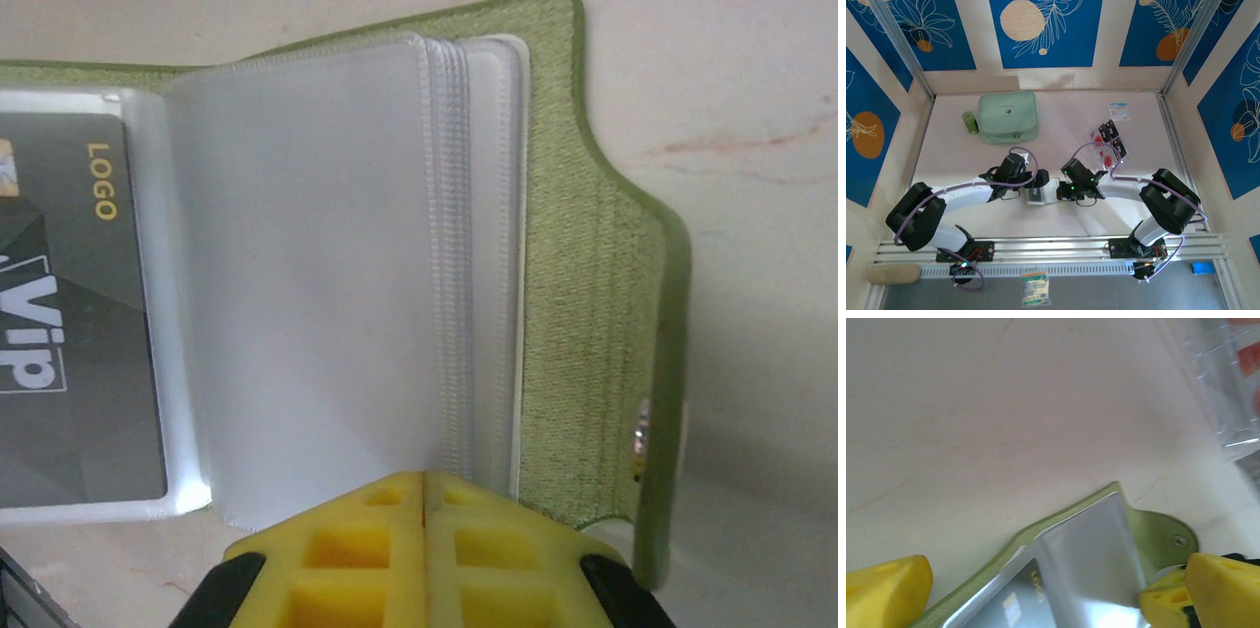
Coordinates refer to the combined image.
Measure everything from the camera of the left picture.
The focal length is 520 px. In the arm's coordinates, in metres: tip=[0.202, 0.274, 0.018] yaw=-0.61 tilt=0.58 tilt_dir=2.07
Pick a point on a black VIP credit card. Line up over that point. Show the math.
Black VIP credit card: pixel (65, 353)
Spot straight below the gripper: (443, 479)
Error right in the image: about -0.076 m
Error up in the image: about 0.020 m
Image right, in the arm's axes = (cos(yaw), sin(yaw)) = (cos(-0.61), sin(-0.61)) = (0.820, -0.573)
Image up, in the arm's axes = (-sin(yaw), cos(yaw)) = (0.573, 0.820)
Move = error right * image right + error up * image up = -0.076 * (0.820, -0.573) + 0.020 * (0.573, 0.820) = (-0.051, 0.060) m
Target = tip + move = (0.202, 0.274) + (-0.051, 0.060) = (0.151, 0.334) m
Length of the move = sqrt((-0.051)^2 + 0.060^2) = 0.079 m
Lined up to begin with (within 0.02 m)? 0.079 >= 0.02, so no
